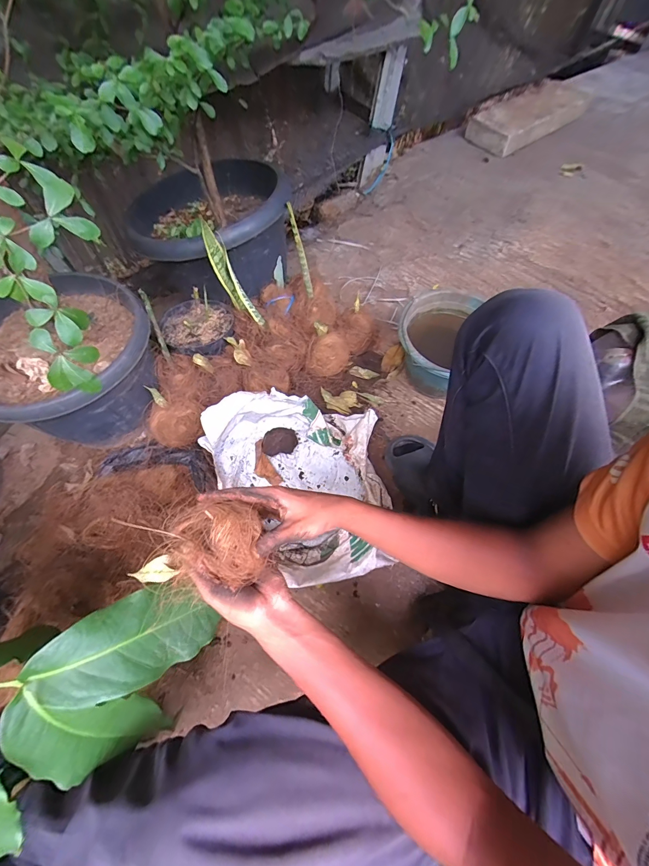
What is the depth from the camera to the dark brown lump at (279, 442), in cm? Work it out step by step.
Edge pixels: (261, 442), (298, 442)
True size across the view ≈ 8.3 cm
Size in the image = 298 - 261 = 37 px
Focal length ≈ 330 px
Distance = focal length × true size / size in the image = 330 × 8.3 / 37 = 74.0 cm
